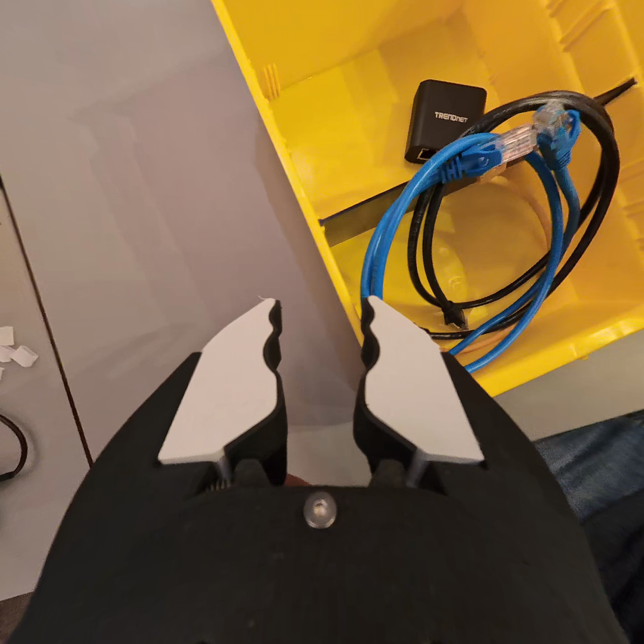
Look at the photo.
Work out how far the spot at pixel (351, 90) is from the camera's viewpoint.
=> The depth is 0.221 metres.
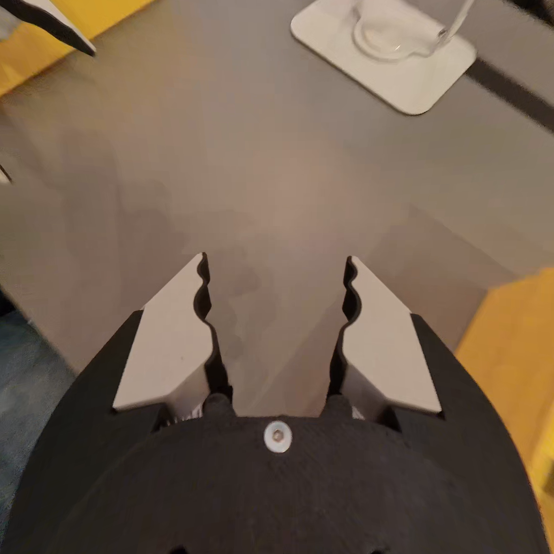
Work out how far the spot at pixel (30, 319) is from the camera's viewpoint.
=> The depth is 0.213 metres.
